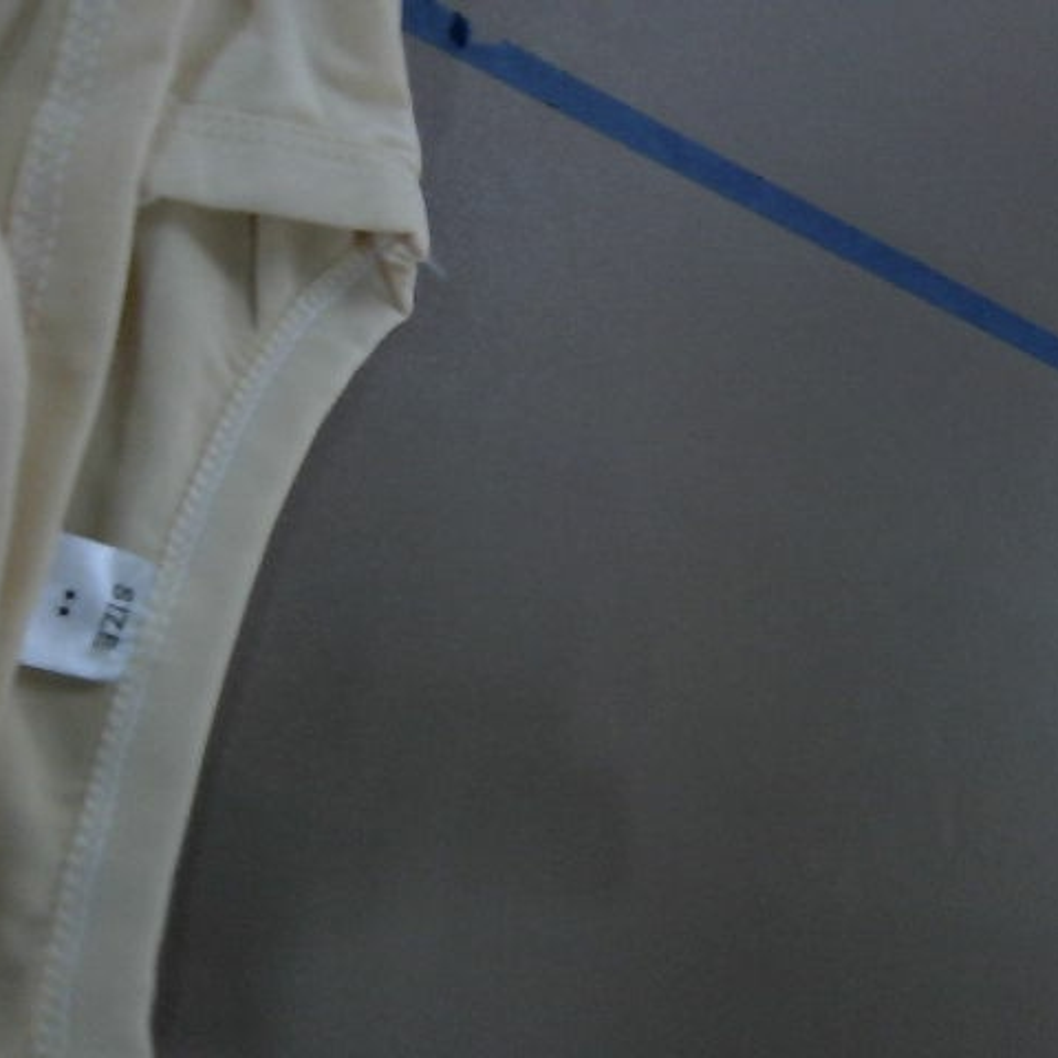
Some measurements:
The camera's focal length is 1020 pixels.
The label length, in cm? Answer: around 2cm
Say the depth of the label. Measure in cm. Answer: around 16cm
